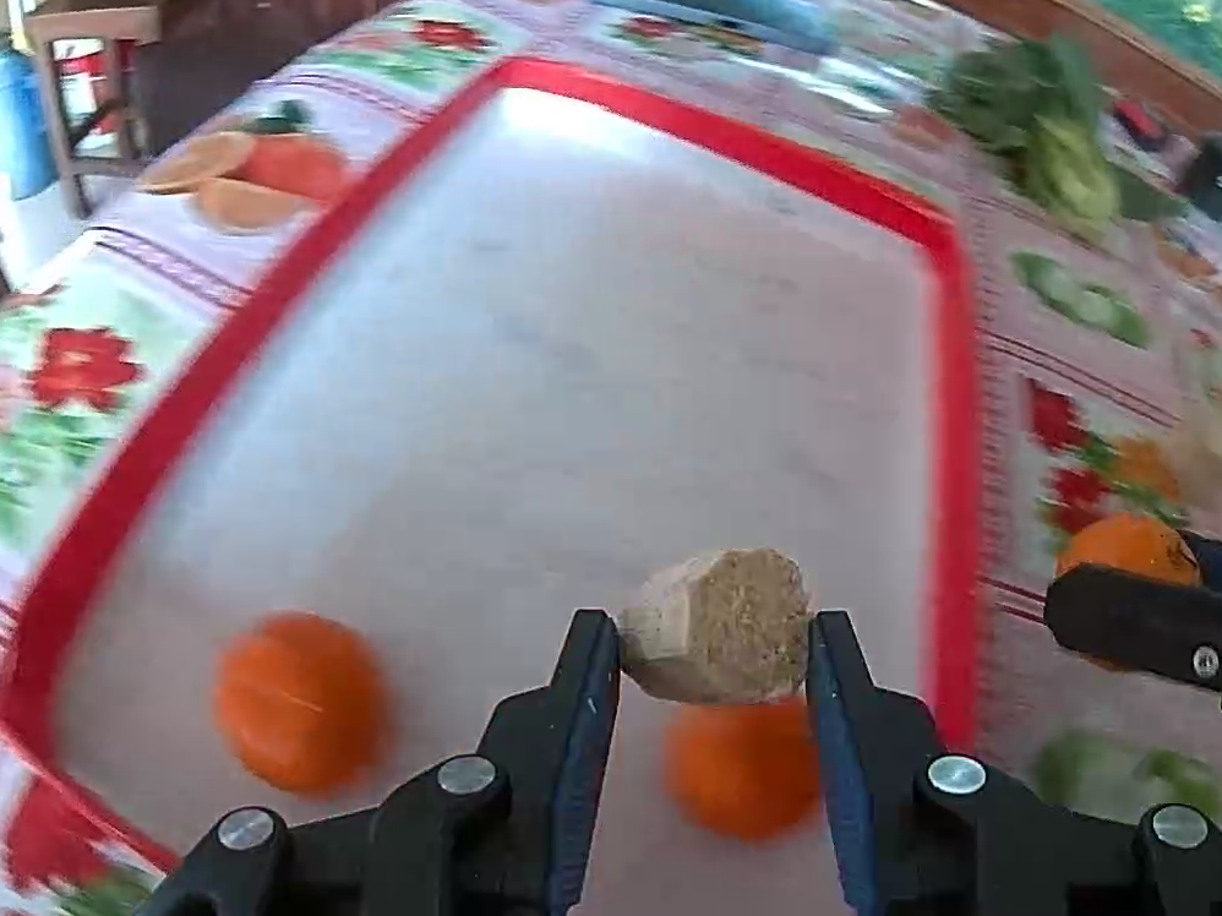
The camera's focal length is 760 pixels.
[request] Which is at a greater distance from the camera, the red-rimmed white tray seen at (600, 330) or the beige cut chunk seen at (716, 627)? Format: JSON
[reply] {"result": "red-rimmed white tray"}
